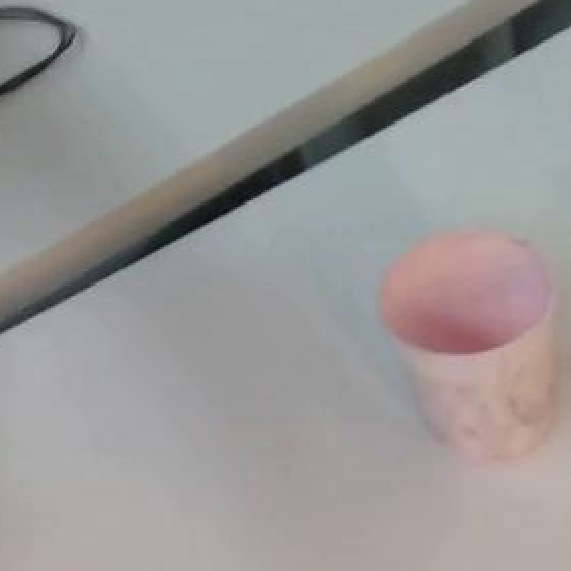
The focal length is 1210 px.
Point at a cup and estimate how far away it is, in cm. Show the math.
Position in the image: (466, 300)
Opposite edges: (467, 231), (467, 458)
Size in the image = 458 − 231 = 227 px
True size ≈ 10.5 cm
Distance from the camera = focal length × true size / size in the image = 1210 × 10.5 / 227 = 56.0 cm
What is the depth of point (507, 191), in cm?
70.8
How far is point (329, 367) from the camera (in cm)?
62.4
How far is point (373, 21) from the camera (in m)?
0.885
